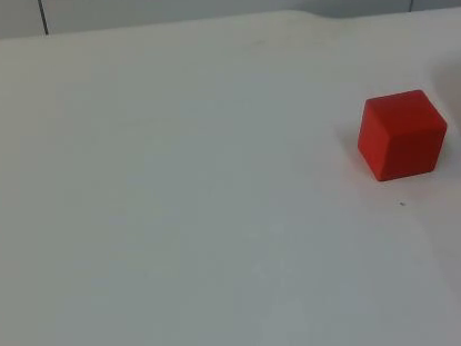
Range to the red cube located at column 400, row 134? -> 52.4 cm.
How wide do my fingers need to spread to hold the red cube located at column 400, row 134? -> 7.1 cm.
